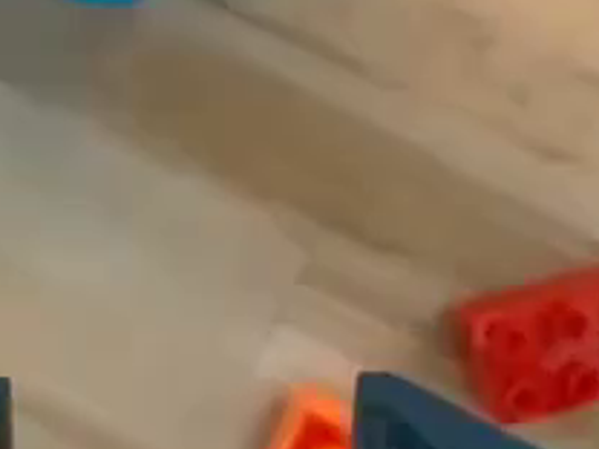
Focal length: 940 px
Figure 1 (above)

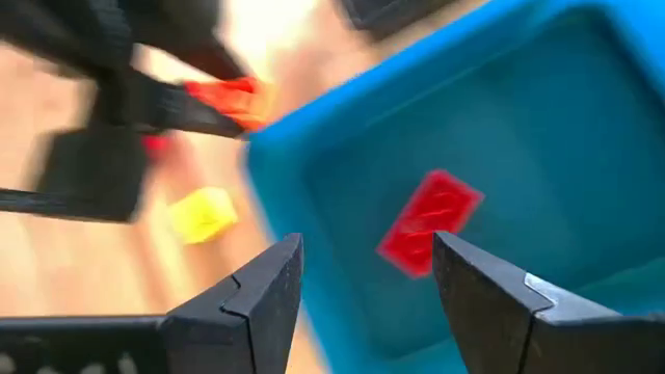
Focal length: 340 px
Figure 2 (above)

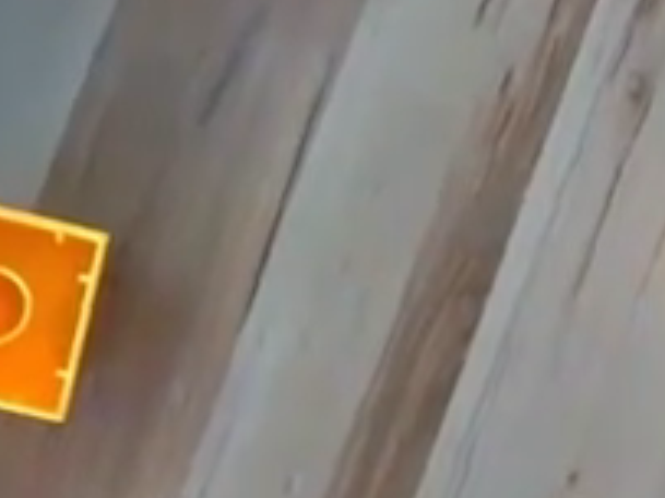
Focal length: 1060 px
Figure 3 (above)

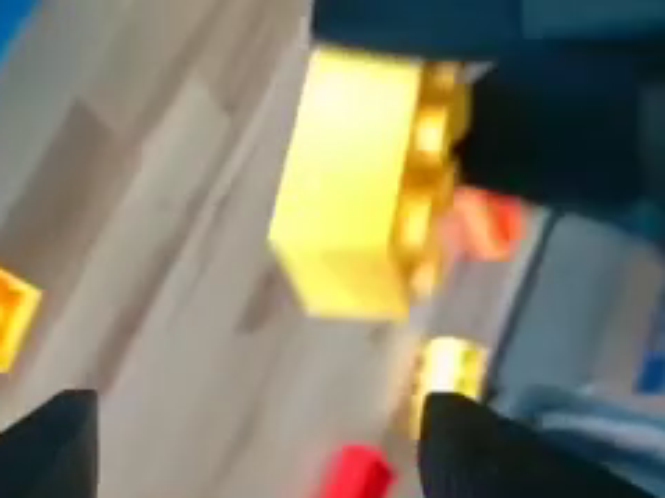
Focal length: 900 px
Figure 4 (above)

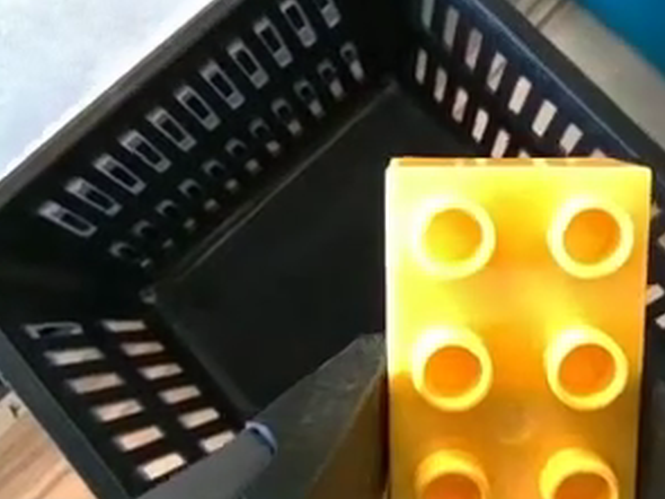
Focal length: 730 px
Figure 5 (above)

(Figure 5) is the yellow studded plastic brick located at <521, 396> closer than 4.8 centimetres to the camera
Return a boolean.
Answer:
False
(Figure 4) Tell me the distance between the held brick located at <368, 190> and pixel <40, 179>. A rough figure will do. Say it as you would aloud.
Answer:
Twenty-two centimetres
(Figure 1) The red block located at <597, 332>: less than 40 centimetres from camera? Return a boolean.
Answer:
True
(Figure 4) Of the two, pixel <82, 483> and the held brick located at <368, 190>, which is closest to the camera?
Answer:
Pixel <82, 483>
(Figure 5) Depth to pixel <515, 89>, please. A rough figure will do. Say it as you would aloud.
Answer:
Fifteen centimetres
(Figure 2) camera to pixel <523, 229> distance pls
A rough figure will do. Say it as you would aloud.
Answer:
Twenty-three centimetres
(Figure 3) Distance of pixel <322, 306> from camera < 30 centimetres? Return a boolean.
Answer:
True
